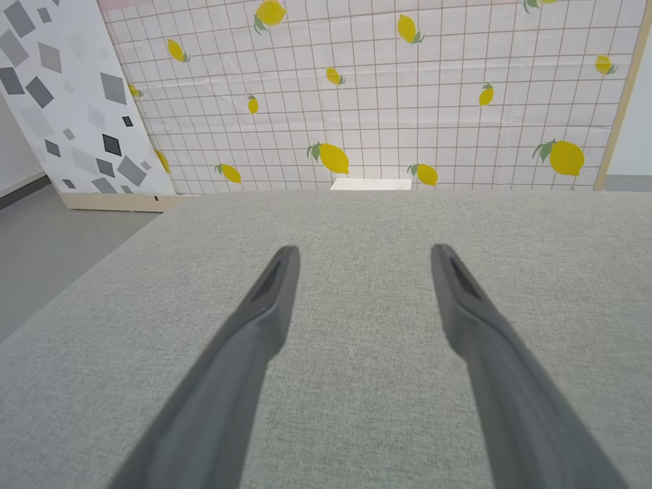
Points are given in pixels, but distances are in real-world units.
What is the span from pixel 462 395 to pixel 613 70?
33.09 inches

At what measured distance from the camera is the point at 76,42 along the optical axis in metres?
0.927

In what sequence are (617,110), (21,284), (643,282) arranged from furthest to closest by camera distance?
(21,284)
(617,110)
(643,282)

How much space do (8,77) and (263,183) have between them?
893 mm

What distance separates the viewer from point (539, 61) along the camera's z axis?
2.207ft

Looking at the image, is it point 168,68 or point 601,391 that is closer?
point 601,391

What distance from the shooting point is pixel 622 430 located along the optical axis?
6.03 inches

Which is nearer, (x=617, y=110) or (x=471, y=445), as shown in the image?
(x=471, y=445)

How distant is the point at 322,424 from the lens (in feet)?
0.618

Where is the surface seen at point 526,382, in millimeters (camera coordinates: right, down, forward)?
(48, 33, 77)

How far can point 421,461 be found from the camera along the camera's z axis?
0.164 m

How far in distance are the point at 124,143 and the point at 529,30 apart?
1.186m

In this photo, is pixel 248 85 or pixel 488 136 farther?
pixel 248 85

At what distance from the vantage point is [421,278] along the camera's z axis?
26.4cm

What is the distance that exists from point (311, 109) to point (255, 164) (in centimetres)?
25.7

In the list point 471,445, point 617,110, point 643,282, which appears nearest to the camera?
point 471,445

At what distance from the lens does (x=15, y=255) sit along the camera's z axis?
1.204 m

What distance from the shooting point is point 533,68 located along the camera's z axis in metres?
0.684

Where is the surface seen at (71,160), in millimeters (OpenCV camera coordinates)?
(-914, -302, 1225)

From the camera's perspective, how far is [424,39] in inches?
27.96

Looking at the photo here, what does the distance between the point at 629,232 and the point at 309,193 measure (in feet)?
1.112

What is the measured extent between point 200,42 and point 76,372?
0.863 meters

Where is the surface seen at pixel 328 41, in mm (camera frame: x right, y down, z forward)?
(3, -479, 768)
